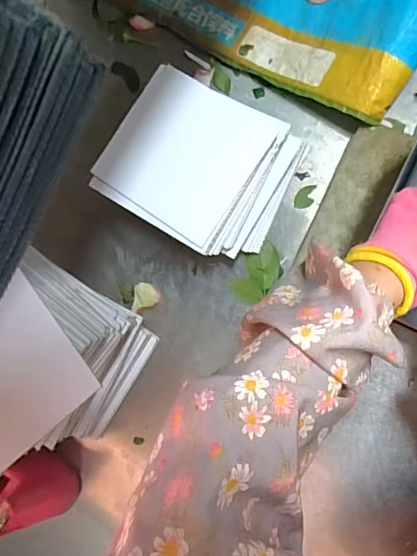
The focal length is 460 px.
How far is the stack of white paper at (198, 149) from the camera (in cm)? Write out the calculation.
Edges: (118, 126), (279, 206)
True size: about 21.9 cm
Size in the image = sqrt((279 - 118)^2 + (206 - 126)^2) = 180 px
Depth = focal length * true size / size in the image = 460 * 21.9 / 180 = 56.0 cm
